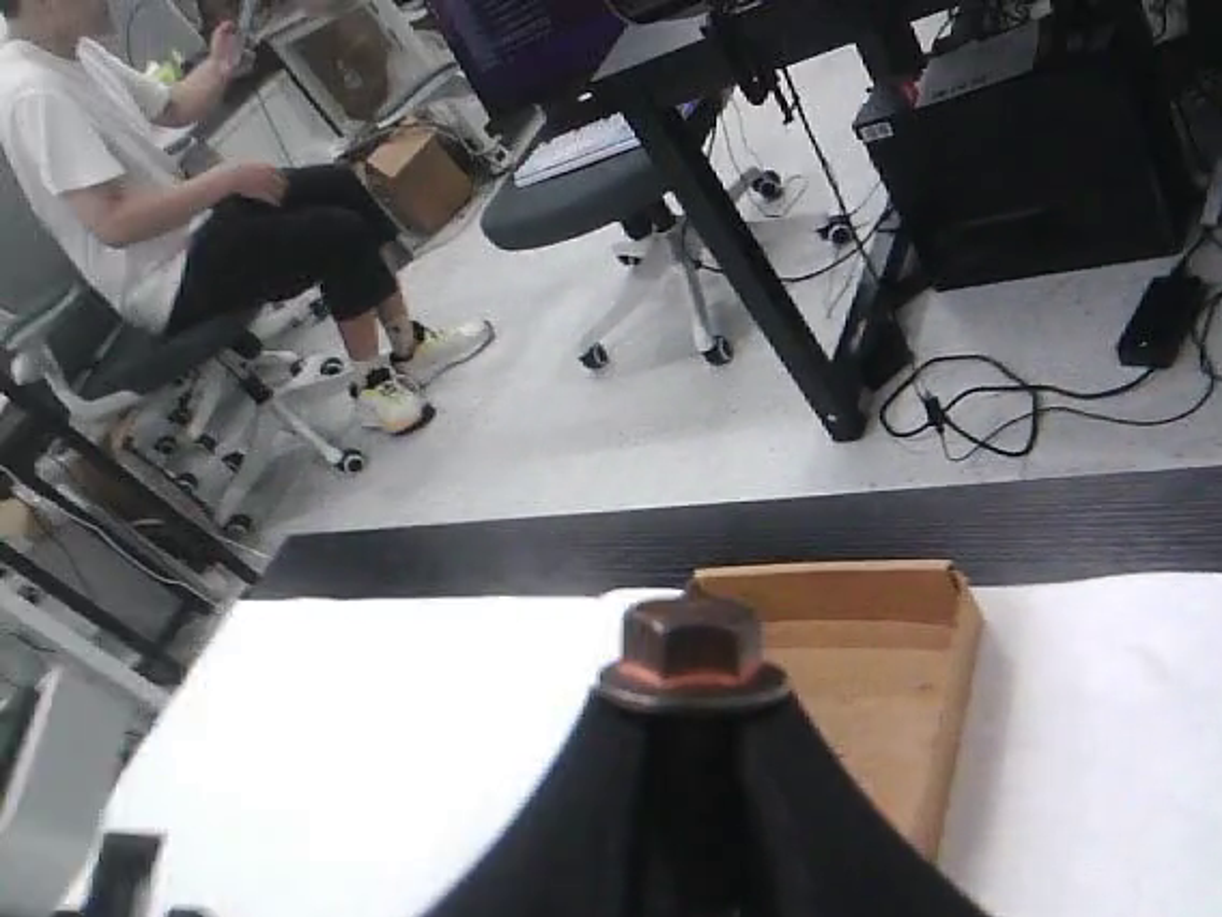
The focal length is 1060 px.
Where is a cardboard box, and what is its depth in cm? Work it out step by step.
Location: (414, 173)
Edges: (386, 142), (451, 216)
Apparent span = √((451 - 386)² + (216 - 142)²) = 98 px
Actual span ≈ 30.0 cm
Distance = focal length · actual span / apparent span = 1060 · 30.0 / 98 = 324.5 cm
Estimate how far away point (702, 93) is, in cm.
133.6
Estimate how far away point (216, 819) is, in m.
0.730
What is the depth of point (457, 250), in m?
3.252
